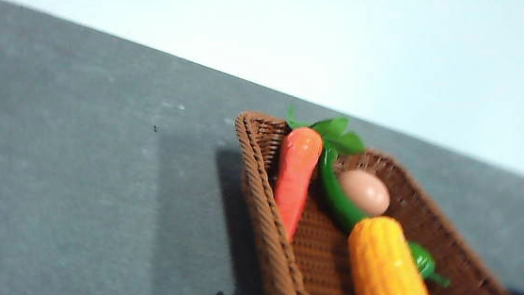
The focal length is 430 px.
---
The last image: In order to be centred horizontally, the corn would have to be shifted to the left.
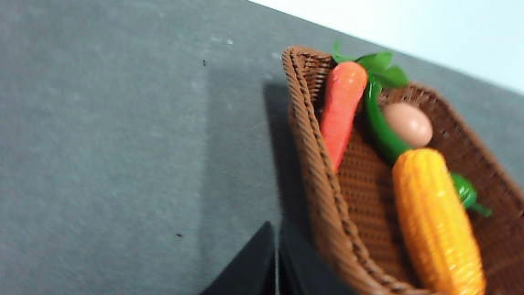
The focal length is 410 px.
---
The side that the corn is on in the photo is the right.
